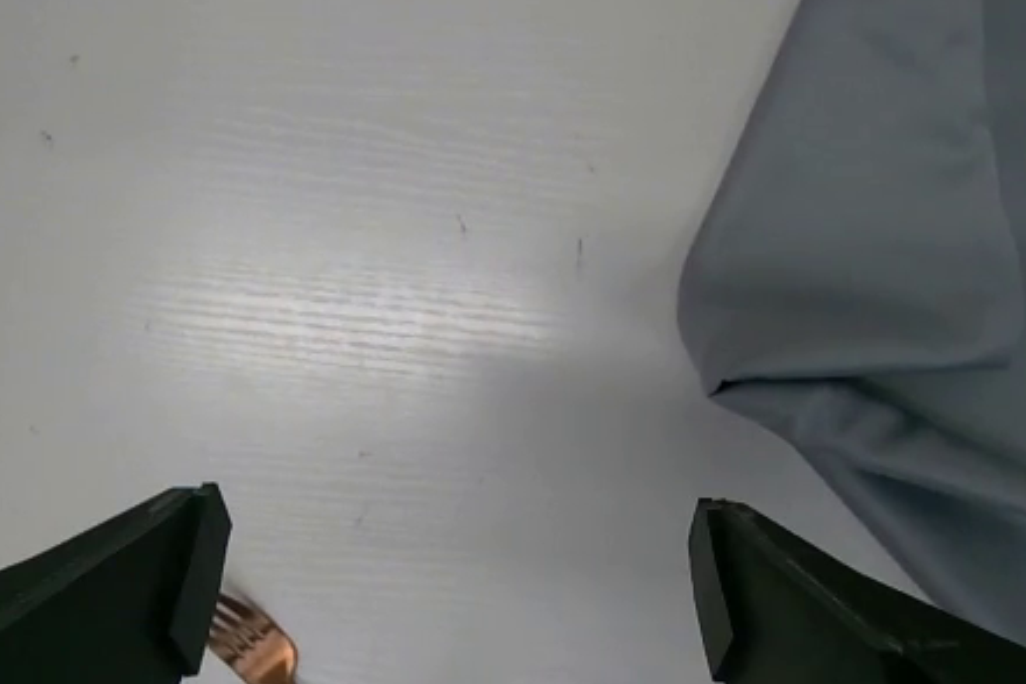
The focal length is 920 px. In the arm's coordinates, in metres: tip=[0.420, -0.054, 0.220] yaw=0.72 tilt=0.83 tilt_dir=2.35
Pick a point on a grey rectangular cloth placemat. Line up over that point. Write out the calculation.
Grey rectangular cloth placemat: at (957, 282)
Spot straight below the gripper: (512, 430)
Offset right in the image ~ 0.161 m
Offset up in the image ~ 0.056 m
Image right, in the arm's axes = (cos(yaw), sin(yaw)) = (cos(0.72), sin(0.72)) = (0.752, 0.659)
Image up, in the arm's axes = (-sin(yaw), cos(yaw)) = (-0.659, 0.752)
Move = offset right * image right + offset up * image up = 0.161 * (0.752, 0.659) + 0.056 * (-0.659, 0.752) = (0.084, 0.148) m
Goal = tip + move = (0.420, -0.054) + (0.084, 0.148) = (0.504, 0.094) m
Distance to move = sqrt(0.084**2 + 0.148**2) = 0.170 m
Lined up before moving (within 0.02 m)? 0.170 >= 0.02, so no
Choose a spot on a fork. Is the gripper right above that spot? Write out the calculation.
Fork: at (259, 650)
Spot straight below the gripper: (512, 430)
Offset right in the image ~ -0.102 m
Offset up in the image ~ -0.090 m
Image right, in the arm's axes = (cos(yaw), sin(yaw)) = (cos(0.72), sin(0.72)) = (0.752, 0.659)
Image up, in the arm's axes = (-sin(yaw), cos(yaw)) = (-0.659, 0.752)
Move = offset right * image right + offset up * image up = -0.102 * (0.752, 0.659) + (-0.090) * (-0.659, 0.752) = (-0.017, -0.135) m
Goal = tip + move = (0.420, -0.054) + (-0.017, -0.135) = (0.403, -0.189) m
Distance to move = sqrt((-0.017)**2 + (-0.135)**2) = 0.136 m
Lined up (within 0.02 m)? 0.136 >= 0.02, so no
